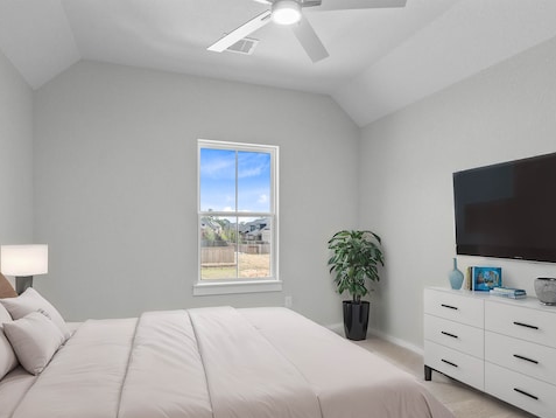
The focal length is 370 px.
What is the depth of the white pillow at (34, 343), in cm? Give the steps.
Edges: (4, 323), (46, 366)
True size: about 28.5 cm
Size in pixels = sqrt((46 - 4)^2 + (366 - 323)^2) = 60 px
Depth = focal length * true size / size in pixels = 370 * 28.5 / 60 = 175.8 cm
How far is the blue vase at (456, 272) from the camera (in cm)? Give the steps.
Edges: (456, 258), (456, 290)
True size: about 26.7 cm
Size in pixels = 290 - 258 = 32 px
Depth = focal length * true size / size in pixels = 370 * 26.7 / 32 = 308.7 cm
